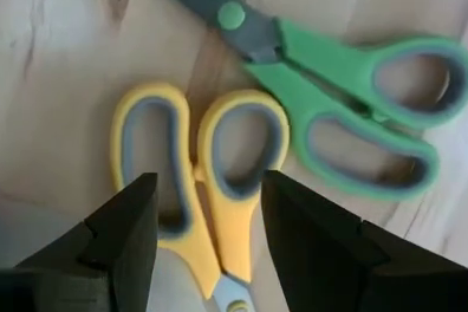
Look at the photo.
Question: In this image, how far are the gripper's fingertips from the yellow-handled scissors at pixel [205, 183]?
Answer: 0.057 meters

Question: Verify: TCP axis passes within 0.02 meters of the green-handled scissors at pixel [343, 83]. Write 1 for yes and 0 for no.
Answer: 0

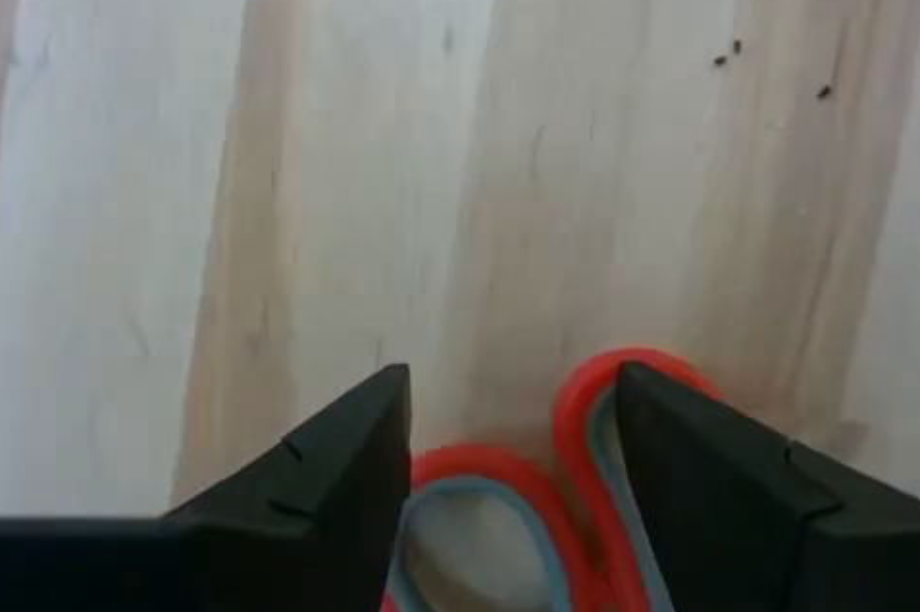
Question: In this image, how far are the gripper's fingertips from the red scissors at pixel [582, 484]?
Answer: 0.022 meters

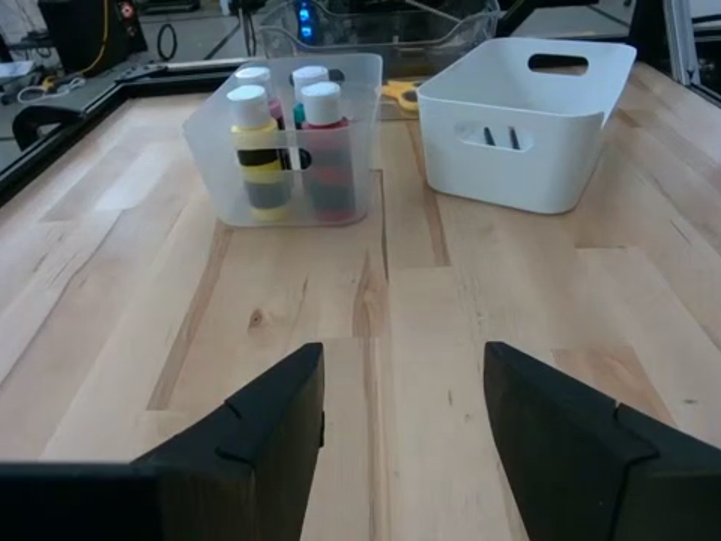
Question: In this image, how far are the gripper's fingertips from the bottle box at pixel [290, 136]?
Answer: 0.264 meters

